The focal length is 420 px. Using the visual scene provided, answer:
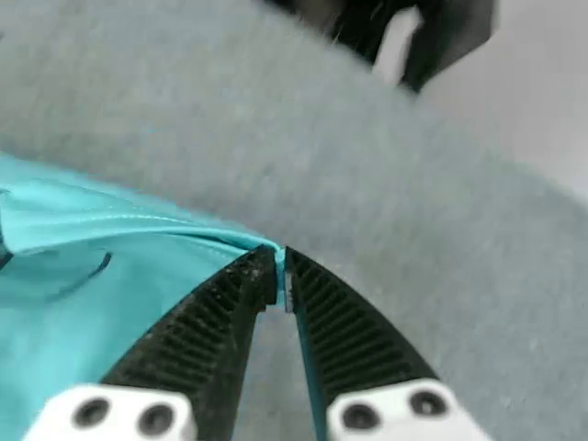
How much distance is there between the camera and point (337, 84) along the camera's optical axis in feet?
1.287

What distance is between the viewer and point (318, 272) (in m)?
0.122

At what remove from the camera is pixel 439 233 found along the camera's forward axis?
1.321 feet

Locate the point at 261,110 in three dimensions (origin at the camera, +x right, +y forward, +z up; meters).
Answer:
(-0.024, 0.360, 0.090)

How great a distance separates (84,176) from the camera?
0.302 meters

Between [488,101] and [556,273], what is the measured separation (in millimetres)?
388

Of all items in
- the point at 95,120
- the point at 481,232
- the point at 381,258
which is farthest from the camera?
the point at 481,232

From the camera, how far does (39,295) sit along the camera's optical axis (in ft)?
0.902

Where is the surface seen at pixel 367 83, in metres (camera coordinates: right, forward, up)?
(0.077, 0.405, 0.128)

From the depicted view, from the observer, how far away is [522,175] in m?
0.454

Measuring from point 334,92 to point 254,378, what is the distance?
259 millimetres

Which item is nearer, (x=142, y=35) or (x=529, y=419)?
(x=142, y=35)

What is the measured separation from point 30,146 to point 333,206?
0.237 meters

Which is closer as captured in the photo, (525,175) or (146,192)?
(146,192)

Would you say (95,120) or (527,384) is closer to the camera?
(95,120)

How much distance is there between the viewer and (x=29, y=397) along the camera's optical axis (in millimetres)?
261

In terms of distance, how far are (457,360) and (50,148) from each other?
0.381 metres

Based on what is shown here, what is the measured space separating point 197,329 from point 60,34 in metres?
0.315

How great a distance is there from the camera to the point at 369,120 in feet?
1.304

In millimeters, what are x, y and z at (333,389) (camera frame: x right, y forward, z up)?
(9, 81, -34)

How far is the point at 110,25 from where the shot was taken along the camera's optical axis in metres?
0.333

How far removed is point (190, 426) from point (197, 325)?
0.029 metres

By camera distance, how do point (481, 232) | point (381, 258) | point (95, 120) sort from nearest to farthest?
1. point (95, 120)
2. point (381, 258)
3. point (481, 232)
